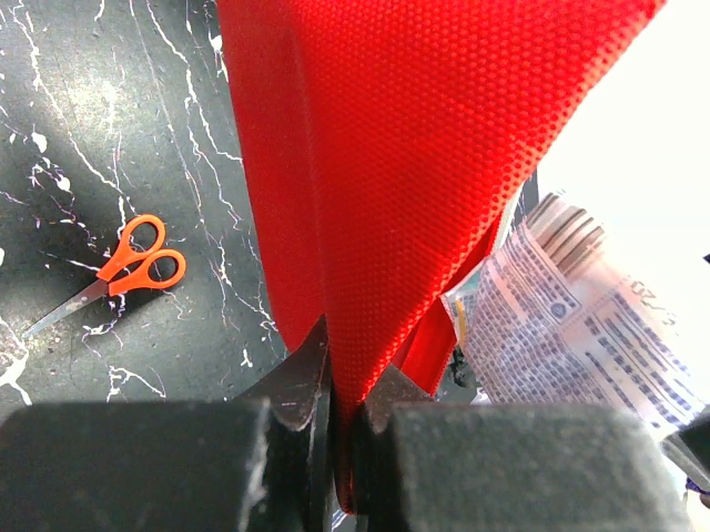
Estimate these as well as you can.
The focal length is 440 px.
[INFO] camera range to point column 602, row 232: 8.5 cm.
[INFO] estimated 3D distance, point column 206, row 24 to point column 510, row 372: 27.4 cm.
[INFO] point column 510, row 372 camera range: 11.1 cm.
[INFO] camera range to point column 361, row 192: 7.1 cm.
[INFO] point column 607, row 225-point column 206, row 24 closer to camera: Point column 607, row 225.
